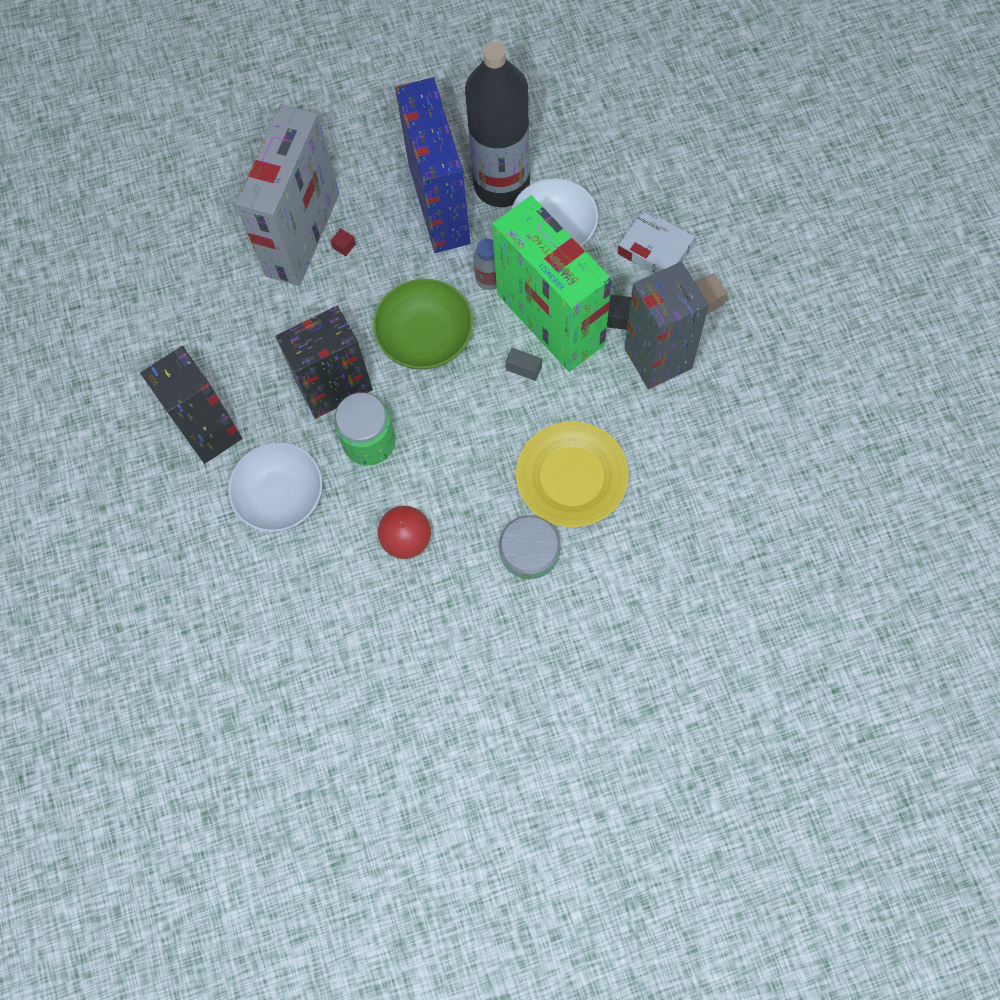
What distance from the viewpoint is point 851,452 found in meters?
1.820

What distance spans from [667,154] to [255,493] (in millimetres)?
828

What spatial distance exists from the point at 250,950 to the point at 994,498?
1179 mm

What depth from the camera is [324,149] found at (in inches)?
73.39

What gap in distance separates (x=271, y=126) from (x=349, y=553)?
0.611m

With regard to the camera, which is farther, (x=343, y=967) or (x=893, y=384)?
(x=893, y=384)

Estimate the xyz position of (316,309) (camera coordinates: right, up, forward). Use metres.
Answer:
(-0.277, 0.288, 1.923)

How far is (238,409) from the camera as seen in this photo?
1873 mm

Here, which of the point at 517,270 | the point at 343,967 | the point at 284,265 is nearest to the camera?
the point at 343,967

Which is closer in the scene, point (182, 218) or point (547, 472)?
point (547, 472)

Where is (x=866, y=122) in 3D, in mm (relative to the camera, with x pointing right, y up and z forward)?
(576, 593, 1999)

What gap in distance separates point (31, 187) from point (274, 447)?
0.621 meters

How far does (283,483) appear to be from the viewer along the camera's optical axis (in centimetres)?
182.8

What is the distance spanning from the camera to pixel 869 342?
1875 mm

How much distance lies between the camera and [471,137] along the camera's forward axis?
6.032 ft

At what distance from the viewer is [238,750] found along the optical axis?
1709 millimetres

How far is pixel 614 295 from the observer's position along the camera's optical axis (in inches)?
73.74

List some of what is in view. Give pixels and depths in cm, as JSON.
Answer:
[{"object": "bowl", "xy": [275, 487], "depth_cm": 182.7}, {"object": "bottle", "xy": [498, 128], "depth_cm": 177.9}]
